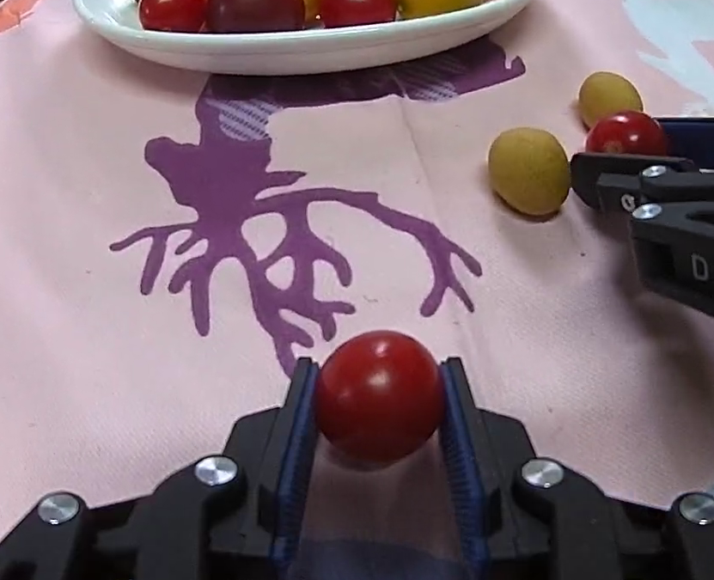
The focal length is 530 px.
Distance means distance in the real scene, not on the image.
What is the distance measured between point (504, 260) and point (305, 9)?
5.43 inches

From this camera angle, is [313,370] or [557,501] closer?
[557,501]

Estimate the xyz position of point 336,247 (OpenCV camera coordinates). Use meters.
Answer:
(-0.006, -0.012, 0.154)

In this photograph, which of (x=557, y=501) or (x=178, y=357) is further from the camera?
(x=178, y=357)

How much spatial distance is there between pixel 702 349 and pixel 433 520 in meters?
0.093

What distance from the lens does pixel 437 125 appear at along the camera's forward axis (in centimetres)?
18.8

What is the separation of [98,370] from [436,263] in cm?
10.1

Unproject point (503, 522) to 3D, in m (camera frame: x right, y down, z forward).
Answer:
(0.022, 0.036, 0.072)

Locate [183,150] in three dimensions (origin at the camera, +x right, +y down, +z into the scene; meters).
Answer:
(-0.064, -0.050, 0.180)

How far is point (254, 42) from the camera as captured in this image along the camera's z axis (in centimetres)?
16.2

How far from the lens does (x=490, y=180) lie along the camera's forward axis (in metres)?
0.169

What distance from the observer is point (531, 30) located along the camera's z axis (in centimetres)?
23.0

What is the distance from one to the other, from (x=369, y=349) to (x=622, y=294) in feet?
0.278

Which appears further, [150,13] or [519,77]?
[519,77]

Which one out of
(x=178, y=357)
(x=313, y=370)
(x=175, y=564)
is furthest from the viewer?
(x=178, y=357)

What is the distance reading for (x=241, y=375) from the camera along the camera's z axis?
13.4 cm

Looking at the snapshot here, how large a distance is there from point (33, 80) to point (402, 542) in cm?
25.6

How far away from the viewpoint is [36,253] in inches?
6.09

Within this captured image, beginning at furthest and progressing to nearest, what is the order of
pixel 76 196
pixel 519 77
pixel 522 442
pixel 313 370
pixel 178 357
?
pixel 519 77, pixel 76 196, pixel 178 357, pixel 313 370, pixel 522 442

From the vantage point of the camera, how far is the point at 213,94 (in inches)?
7.76

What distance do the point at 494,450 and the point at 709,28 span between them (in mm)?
304

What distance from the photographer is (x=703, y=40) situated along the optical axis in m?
0.231

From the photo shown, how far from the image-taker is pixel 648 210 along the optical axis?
0.102m
